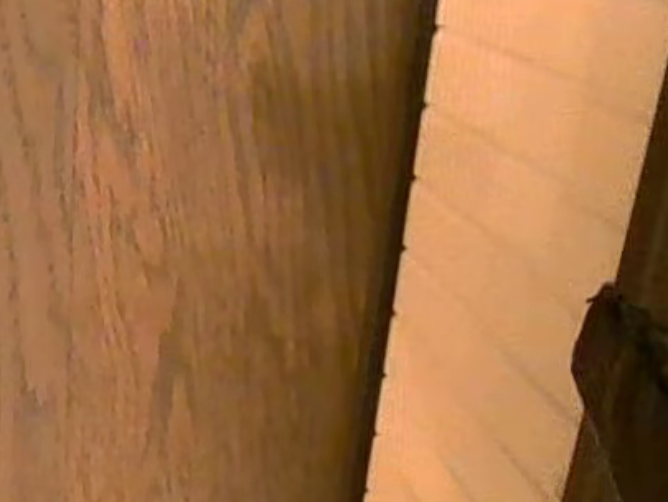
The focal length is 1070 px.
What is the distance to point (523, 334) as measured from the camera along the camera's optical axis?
10.38 inches

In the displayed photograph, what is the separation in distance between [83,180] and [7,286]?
0.178 ft

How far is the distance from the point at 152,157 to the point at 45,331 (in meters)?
0.09

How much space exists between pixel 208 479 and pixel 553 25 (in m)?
0.29

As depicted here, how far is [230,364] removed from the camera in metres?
0.47

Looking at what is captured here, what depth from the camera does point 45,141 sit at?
16.01 inches

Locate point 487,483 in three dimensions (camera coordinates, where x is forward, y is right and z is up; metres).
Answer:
(0.284, 0.038, -0.060)

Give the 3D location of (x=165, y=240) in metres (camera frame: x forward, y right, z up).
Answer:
(0.436, -0.071, 0.005)

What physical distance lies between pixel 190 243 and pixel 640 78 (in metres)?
0.25

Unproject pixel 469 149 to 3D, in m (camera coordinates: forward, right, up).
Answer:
(0.297, 0.033, 0.026)

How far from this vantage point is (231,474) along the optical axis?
19.06 inches

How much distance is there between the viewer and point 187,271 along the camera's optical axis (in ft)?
1.46

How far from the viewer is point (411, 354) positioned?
33.2 centimetres

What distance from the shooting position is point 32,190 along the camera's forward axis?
0.41 metres

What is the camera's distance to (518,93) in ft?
0.88

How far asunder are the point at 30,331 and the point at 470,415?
8.41 inches

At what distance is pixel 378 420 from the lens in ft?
1.18
